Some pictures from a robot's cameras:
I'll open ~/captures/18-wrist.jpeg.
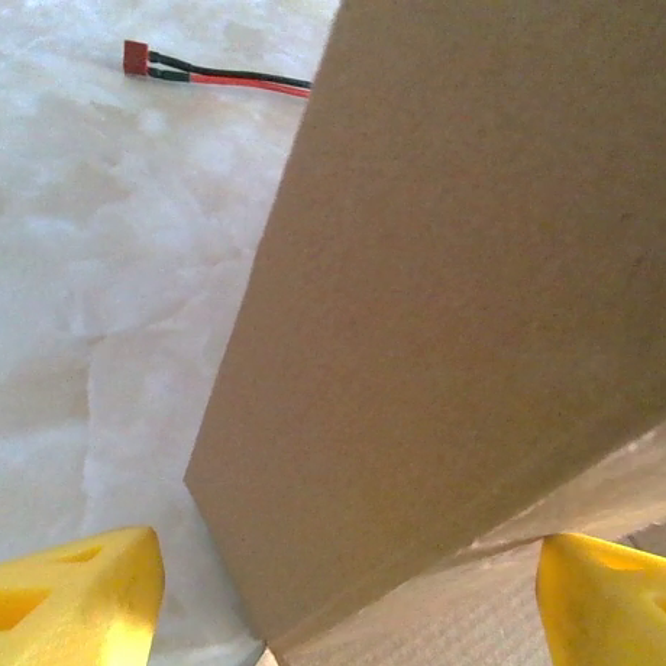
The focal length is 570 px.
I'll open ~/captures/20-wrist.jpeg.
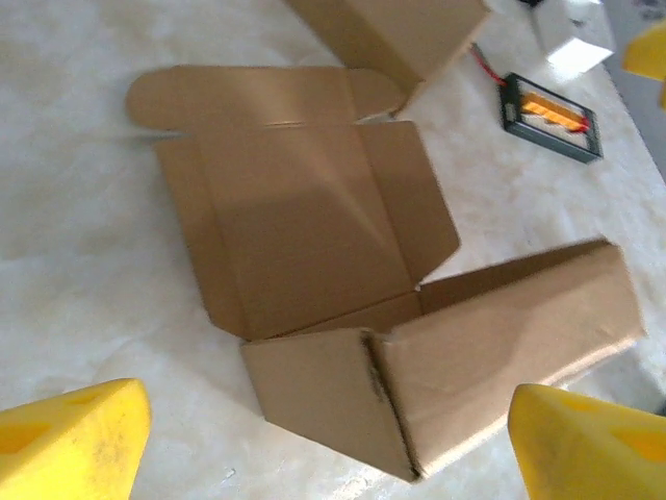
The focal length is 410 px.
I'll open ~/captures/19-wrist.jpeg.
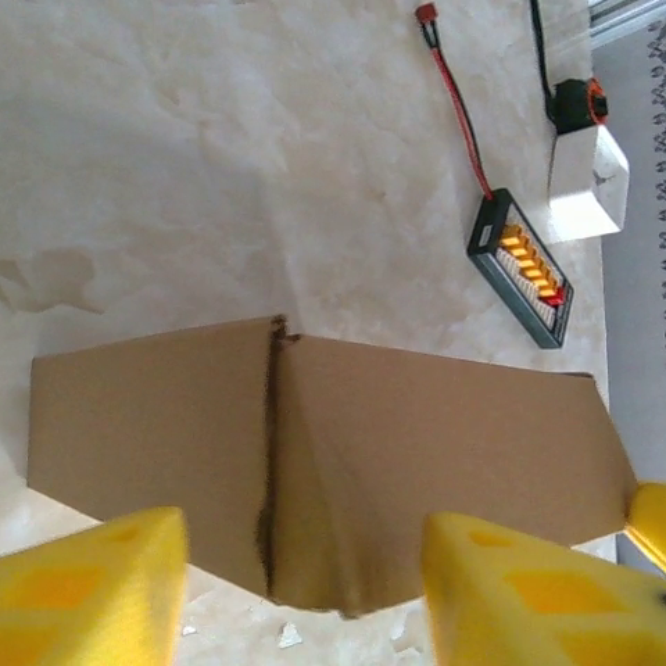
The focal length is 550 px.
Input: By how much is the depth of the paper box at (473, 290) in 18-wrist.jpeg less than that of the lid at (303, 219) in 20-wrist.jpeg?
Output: 24.9 cm
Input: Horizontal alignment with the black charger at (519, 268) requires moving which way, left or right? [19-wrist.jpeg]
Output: right
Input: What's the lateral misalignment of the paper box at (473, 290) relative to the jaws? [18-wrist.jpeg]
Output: right 1.3 cm
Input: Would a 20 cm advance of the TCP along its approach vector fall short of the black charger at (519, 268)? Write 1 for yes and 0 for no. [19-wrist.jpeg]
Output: 1
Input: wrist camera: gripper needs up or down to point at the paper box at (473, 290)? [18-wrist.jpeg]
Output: up
